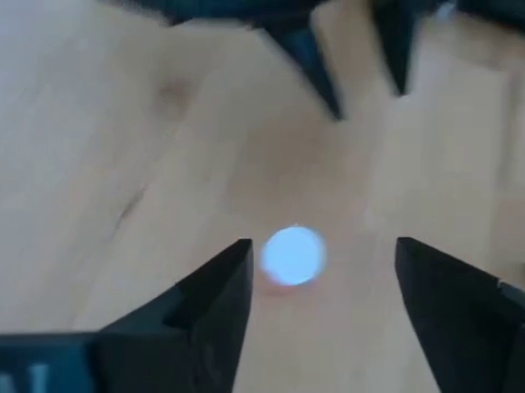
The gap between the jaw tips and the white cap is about two inches.
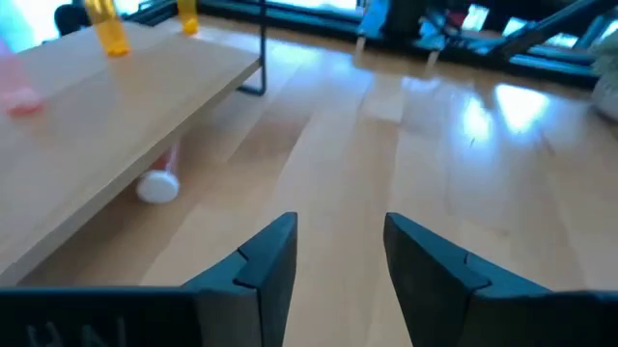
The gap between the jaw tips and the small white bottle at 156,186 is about seven inches.
